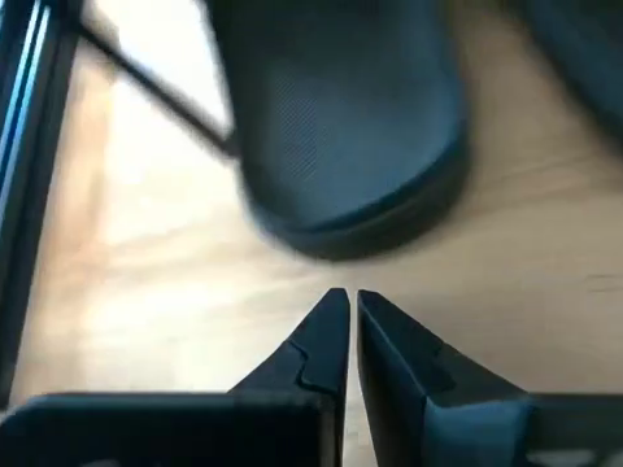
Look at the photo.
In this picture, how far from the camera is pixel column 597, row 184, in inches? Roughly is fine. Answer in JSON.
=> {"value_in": 5}
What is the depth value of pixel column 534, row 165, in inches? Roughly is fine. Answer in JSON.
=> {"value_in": 5}
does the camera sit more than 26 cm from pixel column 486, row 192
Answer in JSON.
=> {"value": false}
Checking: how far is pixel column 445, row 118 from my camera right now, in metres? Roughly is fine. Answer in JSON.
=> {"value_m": 0.14}
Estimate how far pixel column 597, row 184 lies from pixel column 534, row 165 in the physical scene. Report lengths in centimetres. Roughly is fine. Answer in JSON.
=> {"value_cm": 2}
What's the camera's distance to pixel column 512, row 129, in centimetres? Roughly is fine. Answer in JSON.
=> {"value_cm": 14}
